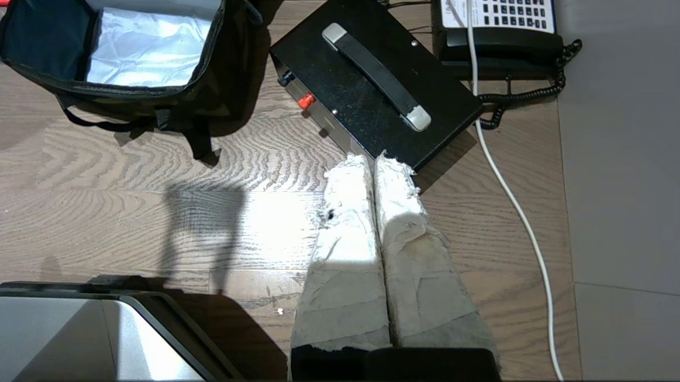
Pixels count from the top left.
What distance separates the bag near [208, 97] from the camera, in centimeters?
56.0
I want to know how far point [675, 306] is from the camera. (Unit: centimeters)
46.4
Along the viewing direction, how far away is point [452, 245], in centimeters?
63.7
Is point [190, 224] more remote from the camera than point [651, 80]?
Yes.
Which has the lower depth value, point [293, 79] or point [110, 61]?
point [293, 79]
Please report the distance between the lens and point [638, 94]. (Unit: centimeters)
50.8
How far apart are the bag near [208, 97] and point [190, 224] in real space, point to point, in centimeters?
22.4
